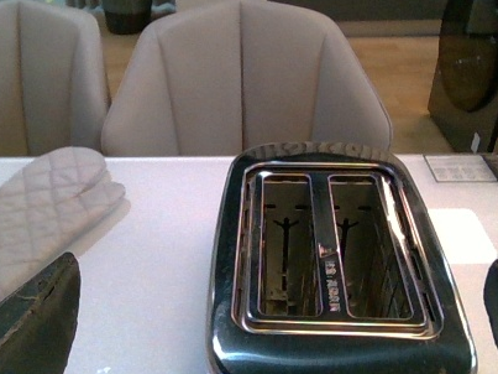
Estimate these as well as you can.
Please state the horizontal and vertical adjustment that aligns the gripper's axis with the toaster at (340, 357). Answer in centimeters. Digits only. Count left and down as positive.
[-4.3, 14.5]
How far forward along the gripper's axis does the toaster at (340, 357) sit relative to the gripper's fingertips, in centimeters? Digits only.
9.4
